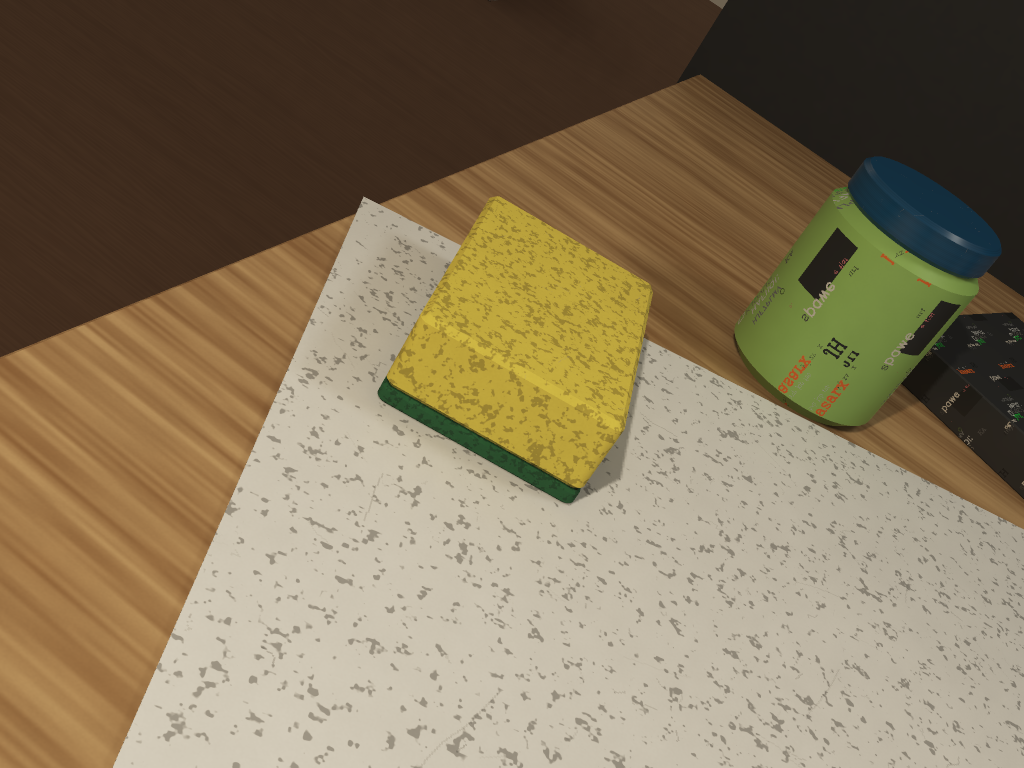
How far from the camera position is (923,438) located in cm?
56.7

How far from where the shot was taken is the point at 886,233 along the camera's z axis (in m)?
0.480

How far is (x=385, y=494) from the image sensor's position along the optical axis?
34.2 centimetres

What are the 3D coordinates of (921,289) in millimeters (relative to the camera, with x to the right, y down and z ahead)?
(162, -37, 480)

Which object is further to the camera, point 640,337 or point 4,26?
point 4,26

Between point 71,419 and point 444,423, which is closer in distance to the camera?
point 71,419

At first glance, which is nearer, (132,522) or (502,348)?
(132,522)

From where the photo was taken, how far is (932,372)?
0.595 meters

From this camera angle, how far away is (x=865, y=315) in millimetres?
489

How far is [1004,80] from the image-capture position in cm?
80.8

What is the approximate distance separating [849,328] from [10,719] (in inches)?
14.14

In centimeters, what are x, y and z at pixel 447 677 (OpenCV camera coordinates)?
(-1.6, 7.3, 30.0)

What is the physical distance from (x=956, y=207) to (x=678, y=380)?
5.60 inches

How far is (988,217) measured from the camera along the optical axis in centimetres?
84.1

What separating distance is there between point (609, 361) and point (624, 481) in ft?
0.144

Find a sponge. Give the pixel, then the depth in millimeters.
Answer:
(525, 351), 370 millimeters

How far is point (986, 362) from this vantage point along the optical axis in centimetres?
62.0

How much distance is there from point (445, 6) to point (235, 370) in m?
2.868
